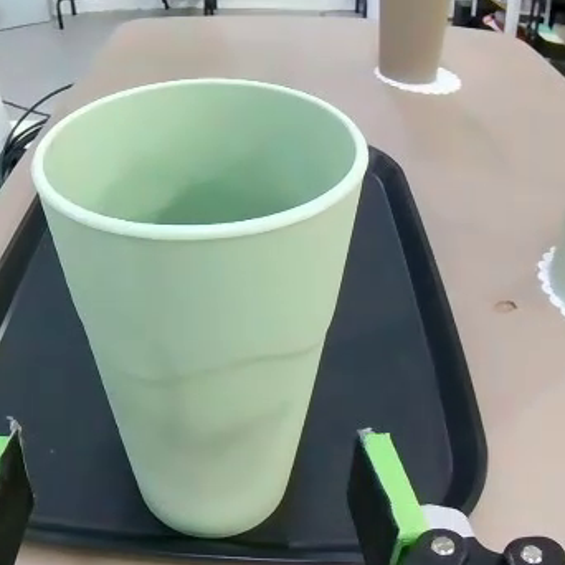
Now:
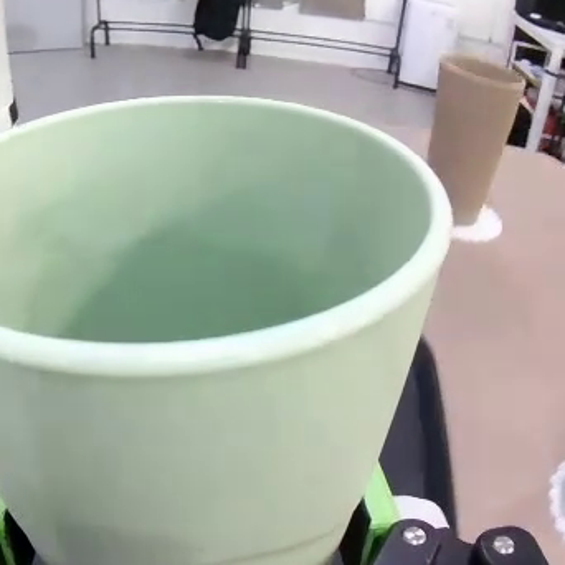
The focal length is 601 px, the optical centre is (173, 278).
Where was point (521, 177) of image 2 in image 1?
[472, 46]
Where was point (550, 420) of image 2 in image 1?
[527, 220]
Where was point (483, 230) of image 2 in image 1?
[442, 86]
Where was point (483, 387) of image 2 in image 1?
[455, 196]
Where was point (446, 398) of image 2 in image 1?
[420, 205]
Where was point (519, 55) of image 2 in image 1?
out of view
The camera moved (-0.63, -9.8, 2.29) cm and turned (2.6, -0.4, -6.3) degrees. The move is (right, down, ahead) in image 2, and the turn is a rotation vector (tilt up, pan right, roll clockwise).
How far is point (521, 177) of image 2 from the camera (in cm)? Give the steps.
In image 1: (472, 46)
Lens distortion: too large to triangulate
Depth ~ 65.7 cm
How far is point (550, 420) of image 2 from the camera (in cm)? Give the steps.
In image 1: (527, 220)
Lens distortion: too large to triangulate
Depth ~ 36.3 cm
